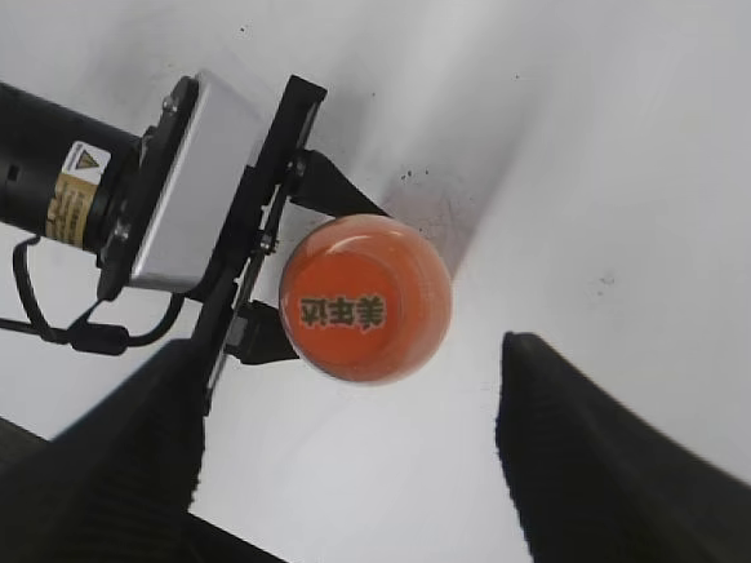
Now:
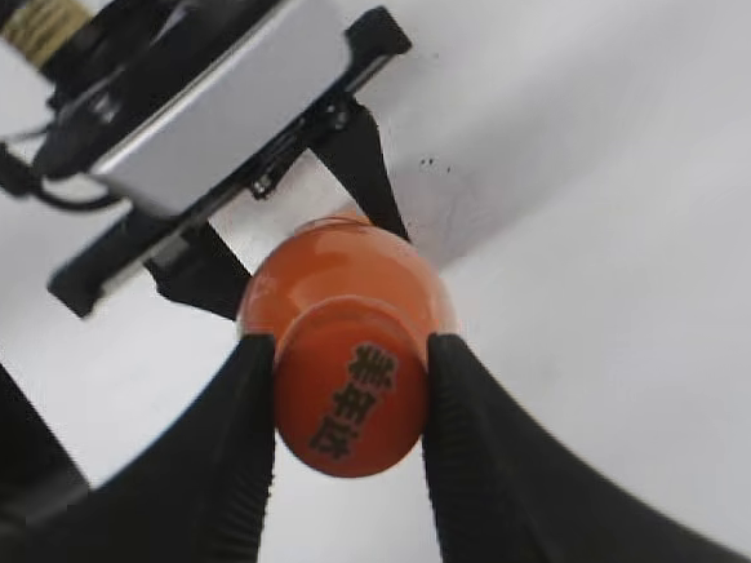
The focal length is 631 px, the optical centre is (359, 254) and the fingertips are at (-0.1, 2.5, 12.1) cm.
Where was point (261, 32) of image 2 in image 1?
[191, 129]
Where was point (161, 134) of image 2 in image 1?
[161, 227]
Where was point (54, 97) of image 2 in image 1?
[98, 258]
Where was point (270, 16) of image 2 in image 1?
[192, 116]
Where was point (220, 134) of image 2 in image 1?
[200, 207]
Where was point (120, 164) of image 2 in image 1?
[145, 262]
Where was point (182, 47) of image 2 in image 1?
[151, 166]
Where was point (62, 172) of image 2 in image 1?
[115, 291]
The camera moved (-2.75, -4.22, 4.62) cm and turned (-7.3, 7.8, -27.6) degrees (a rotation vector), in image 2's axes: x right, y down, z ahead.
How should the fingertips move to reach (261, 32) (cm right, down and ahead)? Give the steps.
Same point in image 1: (191, 129)
Lens distortion: small
With the camera's turn undone = (191, 129) rotated by (7.3, -7.8, 27.6) degrees = (194, -53)
Parallax in y = -53 − 32 = -85 px
Pixels from centre = -53 − 254 = -307 px
Depth = (focal length × move down − pixels from centre × move ahead) ÷ parallax = (631 × (-4.22) − (-307) × 4.62) ÷ (-85) = (-2662.82 − (-1418.34)) ÷ (-85) = -1244.48 ÷ (-85) = 14.6 cm
Right of the camera = (x − centre x) × depth ÷ focal length = (261 − 359) × 14.6 ÷ 631 = -2.3 cm
Down from the camera = (y − centre y) × depth ÷ focal length = (32 − 254) × 14.6 ÷ 631 = -5.1 cm
Offset = (right, down, depth) − fingertips = (-2.3, -5.1, 14.6) − (-0.1, 2.5, 12.1) = (-2.2, -7.6, 2.5) cm
Between the fingers? no
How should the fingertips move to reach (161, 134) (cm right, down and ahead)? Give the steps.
Same point in image 1: (161, 227)
Lens distortion: small
With the camera's turn undone = (161, 227) rotated by (7.3, -7.8, 27.6) degrees = (118, 28)
Parallax in y = 28 − 134 = -106 px
Pixels from centre = 28 − 254 = -226 px
Depth = (focal length × move down − pixels from centre × move ahead) ÷ parallax = (631 × (-4.22) − (-226) × 4.62) ÷ (-106) = (-2662.82 − (-1044.12)) ÷ (-106) = -1618.7 ÷ (-106) = 15.3 cm
Right of the camera = (x − centre x) × depth ÷ focal length = (161 − 359) × 15.3 ÷ 631 = -4.8 cm
Down from the camera = (y − centre y) × depth ÷ focal length = (134 − 254) × 15.3 ÷ 631 = -2.9 cm
Offset = (right, down, depth) − fingertips = (-4.8, -2.9, 15.3) − (-0.1, 2.5, 12.1) = (-4.7, -5.4, 3.2) cm
Between the fingers? no
